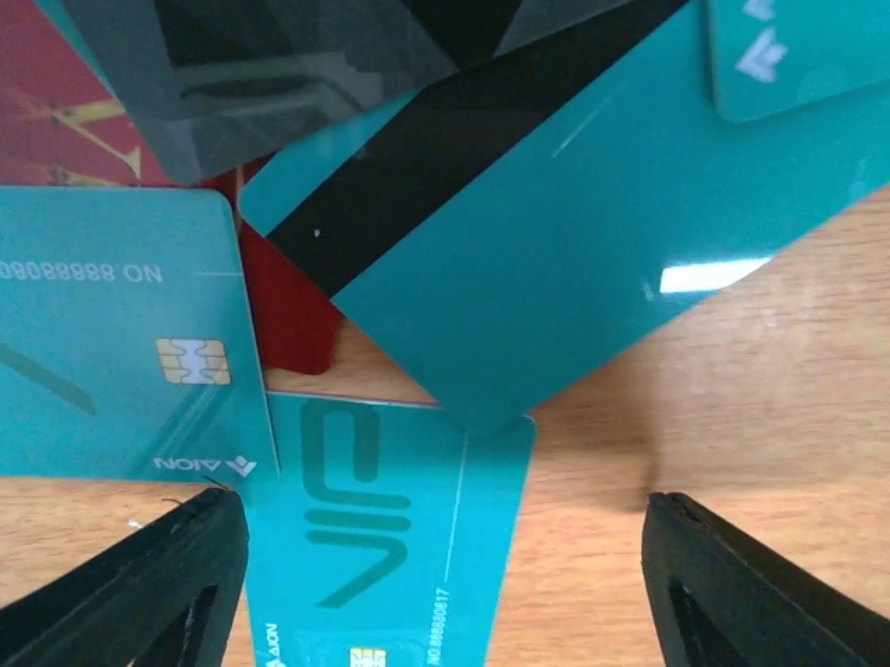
For the red card at column 66, row 132 to be kept by the crop, which half of the frame should be trimmed off, left or right?
Answer: right
In the image, which direction should the teal credit card at column 381, row 531 be nudged to increase its distance from the red card at column 66, row 132, left or right?
Answer: right
If both were identical tools, which would look smaller to this wrist camera, the red card at column 66, row 132 or the teal credit card at column 381, row 531?
Answer: the teal credit card
Ranking the objects by how close they appear to the image's bottom edge, closest first, does the teal credit card at column 381, row 531 rank above the red card at column 66, row 132?
Answer: yes
